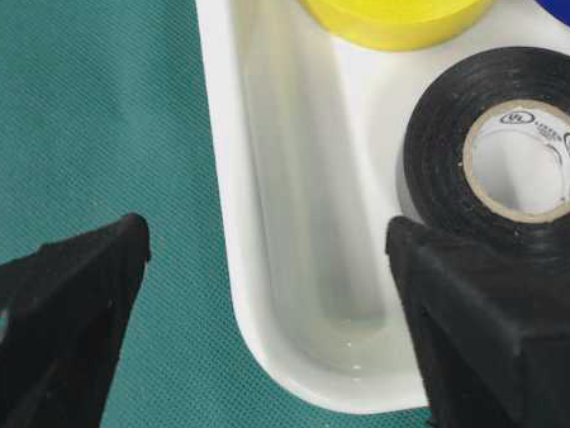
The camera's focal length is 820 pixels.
Input: how far away is pixel (74, 79) from the camera in this shot
Output: 26.2 centimeters
Input: how far away is pixel (124, 41) from the camera in this shot
Output: 26.5 centimeters
Input: how far away is pixel (186, 258) from the camera in this shot
Output: 24.4 centimeters
Input: how far away is pixel (407, 20) from the camera in this shot
Output: 24.2 centimeters
Input: how far away is pixel (218, 125) from the camera in this shot
Output: 20.6 centimeters
Input: how far away is pixel (155, 260) from the camera in this shot
Output: 24.5 centimeters
Input: What's the depth of pixel (331, 69) in this frame?
Output: 25.9 centimeters
